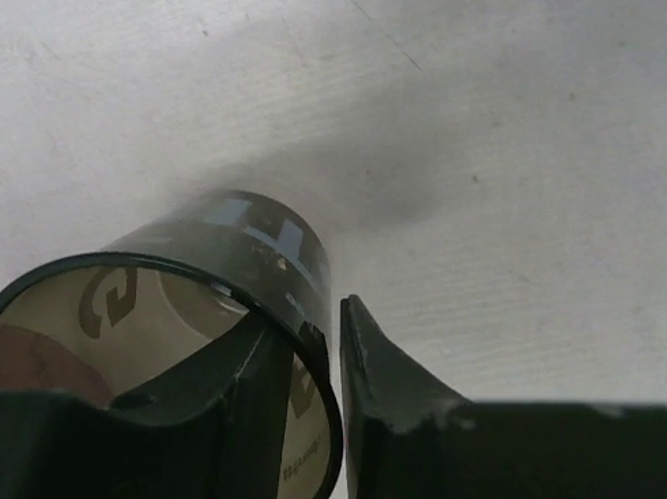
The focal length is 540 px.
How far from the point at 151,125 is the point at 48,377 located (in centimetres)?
9.0

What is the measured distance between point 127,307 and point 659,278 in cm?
19.3

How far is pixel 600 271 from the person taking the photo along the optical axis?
0.648 ft

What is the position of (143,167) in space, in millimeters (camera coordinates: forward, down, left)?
(197, -30, 70)

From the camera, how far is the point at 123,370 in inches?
7.23

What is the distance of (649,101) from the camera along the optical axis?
0.17 m

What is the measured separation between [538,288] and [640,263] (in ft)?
0.12

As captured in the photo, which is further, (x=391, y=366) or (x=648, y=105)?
(x=648, y=105)

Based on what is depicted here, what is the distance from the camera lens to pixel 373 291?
0.21 metres

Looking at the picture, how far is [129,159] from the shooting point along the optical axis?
7.71 inches

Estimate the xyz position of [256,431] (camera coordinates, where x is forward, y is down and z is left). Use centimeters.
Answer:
(8.5, 2.9, 1.2)

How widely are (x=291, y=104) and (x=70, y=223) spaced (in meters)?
0.10

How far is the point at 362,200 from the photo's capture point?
0.636 feet

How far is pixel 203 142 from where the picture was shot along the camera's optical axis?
19.0 centimetres

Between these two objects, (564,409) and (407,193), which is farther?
(407,193)

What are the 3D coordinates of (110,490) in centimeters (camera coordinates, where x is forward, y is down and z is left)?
(3.9, 1.8, 1.6)

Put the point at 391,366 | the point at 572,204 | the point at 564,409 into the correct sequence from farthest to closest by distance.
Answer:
1. the point at 572,204
2. the point at 391,366
3. the point at 564,409

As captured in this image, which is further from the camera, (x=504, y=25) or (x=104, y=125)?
(x=104, y=125)

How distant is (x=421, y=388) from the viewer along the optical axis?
0.08m

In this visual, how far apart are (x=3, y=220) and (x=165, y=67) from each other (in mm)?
99

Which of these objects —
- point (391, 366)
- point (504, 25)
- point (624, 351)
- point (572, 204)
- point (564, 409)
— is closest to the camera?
point (564, 409)

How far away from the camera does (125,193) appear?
203 mm
